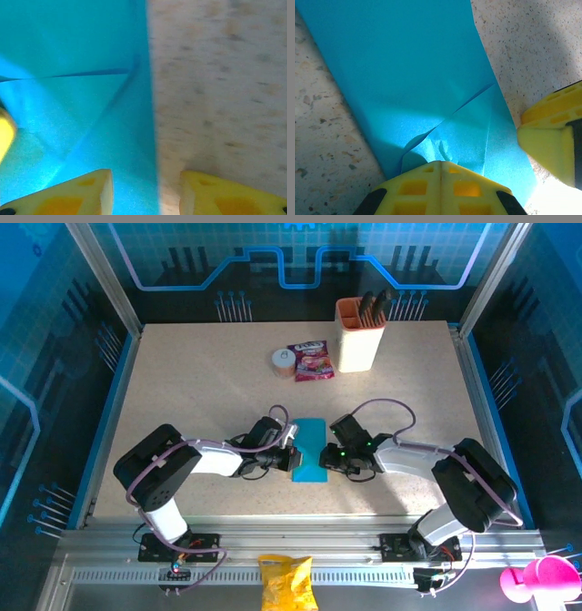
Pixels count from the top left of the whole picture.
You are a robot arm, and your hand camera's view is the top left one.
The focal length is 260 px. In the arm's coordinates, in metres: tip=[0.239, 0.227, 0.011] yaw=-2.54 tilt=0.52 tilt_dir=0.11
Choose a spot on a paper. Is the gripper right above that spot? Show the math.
Paper: pixel (50, 14)
Going straight down, the gripper lands at: (150, 176)
Gap right in the picture ≈ -0.042 m
Gap up in the picture ≈ 0.062 m
Picture right, in the arm's axes = (cos(yaw), sin(yaw)) = (cos(-2.54), sin(-2.54)) = (-0.824, -0.566)
Picture up, in the arm's axes = (-sin(yaw), cos(yaw)) = (0.566, -0.824)
Move = gap right × picture right + gap up × picture up = -0.042 × (-0.824, -0.566) + 0.062 × (0.566, -0.824) = (0.070, -0.027) m
Goal = tip + move = (0.239, 0.227) + (0.070, -0.027) = (0.309, 0.200) m
Distance to move = √(0.070² + (-0.027)²) = 0.075 m
Lined up (within 0.02 m)? 0.075 ≥ 0.02, so no
